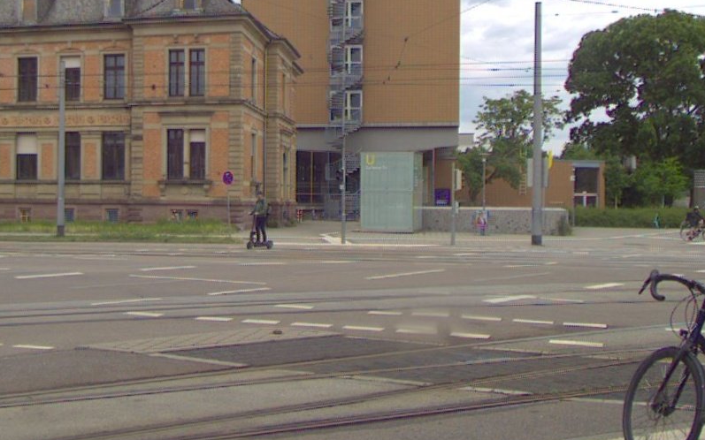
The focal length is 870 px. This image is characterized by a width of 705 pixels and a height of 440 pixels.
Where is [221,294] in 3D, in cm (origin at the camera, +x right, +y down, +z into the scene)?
(-200, 110, 1317)

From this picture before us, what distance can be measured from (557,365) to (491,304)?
15.0ft

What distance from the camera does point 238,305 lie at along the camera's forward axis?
11935 mm

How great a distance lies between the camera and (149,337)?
8687 mm

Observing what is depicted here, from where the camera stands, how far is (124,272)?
51.7 feet

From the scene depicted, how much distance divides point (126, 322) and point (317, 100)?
208ft

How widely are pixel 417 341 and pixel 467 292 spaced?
209 inches

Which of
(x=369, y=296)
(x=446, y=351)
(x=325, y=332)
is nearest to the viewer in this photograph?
(x=446, y=351)

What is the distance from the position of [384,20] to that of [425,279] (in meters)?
58.2

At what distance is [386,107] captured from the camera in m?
72.1

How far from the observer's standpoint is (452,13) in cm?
7179

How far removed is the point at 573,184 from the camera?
3021 inches

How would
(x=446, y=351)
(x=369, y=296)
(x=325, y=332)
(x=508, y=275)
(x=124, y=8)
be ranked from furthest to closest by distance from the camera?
(x=124, y=8) > (x=508, y=275) > (x=369, y=296) > (x=325, y=332) > (x=446, y=351)

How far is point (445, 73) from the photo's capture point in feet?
235

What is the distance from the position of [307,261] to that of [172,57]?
29.0 m

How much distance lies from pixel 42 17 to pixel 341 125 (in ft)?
103

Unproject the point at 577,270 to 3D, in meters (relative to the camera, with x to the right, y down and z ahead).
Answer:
(4.49, 1.00, 18.96)

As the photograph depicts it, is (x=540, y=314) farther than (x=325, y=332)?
Yes

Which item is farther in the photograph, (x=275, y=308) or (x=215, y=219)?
(x=215, y=219)

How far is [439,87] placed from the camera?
7181cm

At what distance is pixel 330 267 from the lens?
1796 cm

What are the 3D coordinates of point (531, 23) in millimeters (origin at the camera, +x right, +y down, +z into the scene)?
(7766, -8435, 40504)

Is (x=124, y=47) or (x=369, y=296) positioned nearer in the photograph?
(x=369, y=296)
